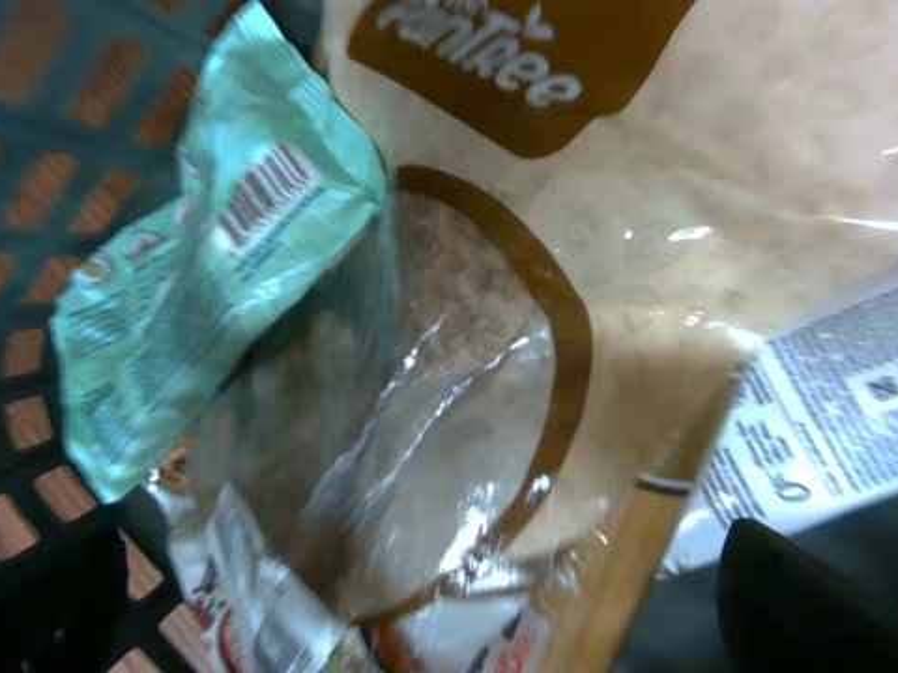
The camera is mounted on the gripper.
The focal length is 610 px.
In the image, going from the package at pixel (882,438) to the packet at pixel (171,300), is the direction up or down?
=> up
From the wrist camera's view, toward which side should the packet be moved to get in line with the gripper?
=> right
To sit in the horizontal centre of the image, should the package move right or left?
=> left
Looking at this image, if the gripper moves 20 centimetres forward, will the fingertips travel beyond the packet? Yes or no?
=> yes
